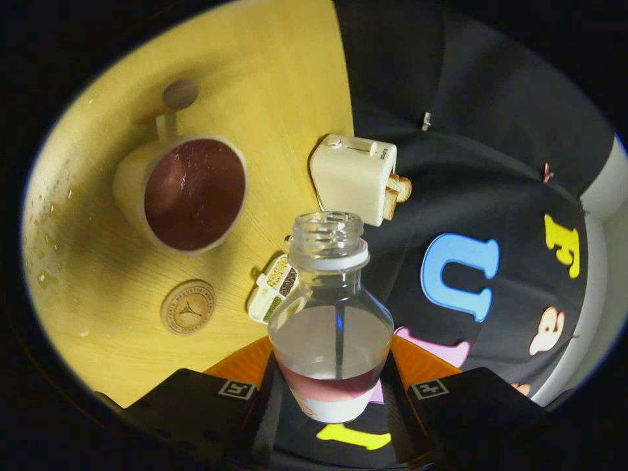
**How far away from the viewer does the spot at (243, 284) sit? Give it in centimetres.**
34.4 cm

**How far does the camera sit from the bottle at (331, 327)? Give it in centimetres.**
8.4 cm

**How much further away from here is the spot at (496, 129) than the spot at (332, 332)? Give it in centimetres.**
55.9 cm

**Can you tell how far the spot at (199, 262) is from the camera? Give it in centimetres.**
24.5 cm

